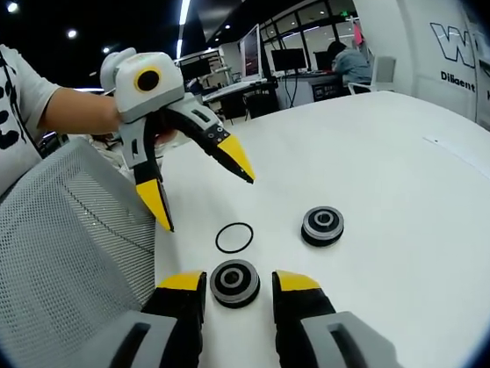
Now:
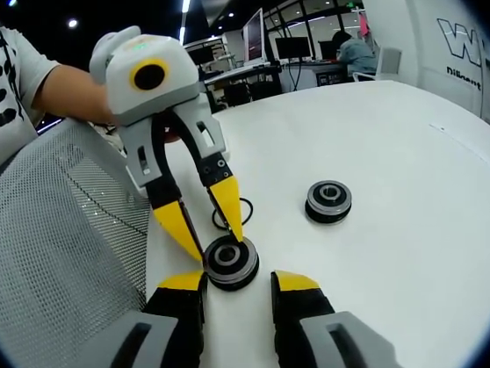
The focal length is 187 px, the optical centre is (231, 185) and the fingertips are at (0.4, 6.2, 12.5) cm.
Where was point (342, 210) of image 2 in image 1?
[335, 234]
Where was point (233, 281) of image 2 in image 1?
[237, 301]
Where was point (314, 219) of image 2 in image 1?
[310, 242]
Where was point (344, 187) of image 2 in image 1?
[337, 212]
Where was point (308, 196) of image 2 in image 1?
[304, 221]
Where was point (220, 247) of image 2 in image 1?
[225, 270]
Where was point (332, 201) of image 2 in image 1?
[325, 227]
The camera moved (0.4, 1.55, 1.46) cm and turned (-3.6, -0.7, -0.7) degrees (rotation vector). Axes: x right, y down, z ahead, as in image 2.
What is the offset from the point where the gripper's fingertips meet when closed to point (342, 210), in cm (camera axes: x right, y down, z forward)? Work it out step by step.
Match in image 1: (335, 234)
Lens distortion: too large to triangulate
Depth by eye ≈ 13.2 cm
Right of the camera ≈ 8.9 cm
Down from the camera ≈ 2.0 cm
Offset = (right, down, depth) − fingertips = (8.9, 2.0, 13.2) − (0.4, 6.2, 12.5) = (8.5, -4.2, 0.7) cm
If I closed now, would that point be between the fingertips? no
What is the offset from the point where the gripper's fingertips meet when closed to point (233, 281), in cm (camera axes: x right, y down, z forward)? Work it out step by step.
Match in image 1: (237, 301)
Lens distortion: too large to triangulate
Depth by eye ≈ 11.4 cm
Right of the camera ≈ 0.1 cm
Down from the camera ≈ 6.5 cm
Offset = (right, down, depth) − fingertips = (0.1, 6.5, 11.4) − (0.4, 6.2, 12.5) = (-0.3, 0.3, -1.1) cm
If I closed now, would that point be between the fingertips? yes
